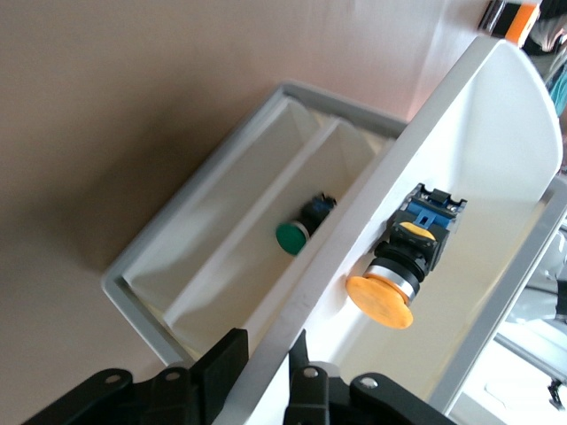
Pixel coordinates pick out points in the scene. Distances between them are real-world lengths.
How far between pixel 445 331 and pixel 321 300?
0.175m

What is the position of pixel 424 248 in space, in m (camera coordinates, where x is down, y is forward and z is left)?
(0.017, 0.183, -0.074)

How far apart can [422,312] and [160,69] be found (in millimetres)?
289

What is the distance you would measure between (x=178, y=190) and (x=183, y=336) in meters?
0.139

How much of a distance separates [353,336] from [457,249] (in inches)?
4.62

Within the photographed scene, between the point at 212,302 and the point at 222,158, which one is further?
the point at 222,158

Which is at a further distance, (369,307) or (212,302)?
(212,302)

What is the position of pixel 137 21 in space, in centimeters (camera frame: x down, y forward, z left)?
(-13.9, 24.4, 10.6)

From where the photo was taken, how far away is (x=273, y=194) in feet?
1.076

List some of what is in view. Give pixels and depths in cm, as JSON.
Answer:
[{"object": "green-capped button", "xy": [297, 232], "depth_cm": 34.8}]

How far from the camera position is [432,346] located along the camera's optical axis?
0.264 metres

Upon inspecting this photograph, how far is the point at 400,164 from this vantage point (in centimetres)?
16.4

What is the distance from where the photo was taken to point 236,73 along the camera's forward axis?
1.086 feet

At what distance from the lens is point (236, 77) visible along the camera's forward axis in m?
0.333

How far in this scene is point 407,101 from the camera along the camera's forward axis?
26.26 inches

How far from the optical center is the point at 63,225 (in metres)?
0.276

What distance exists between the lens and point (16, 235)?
0.253 meters

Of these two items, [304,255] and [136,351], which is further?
[136,351]
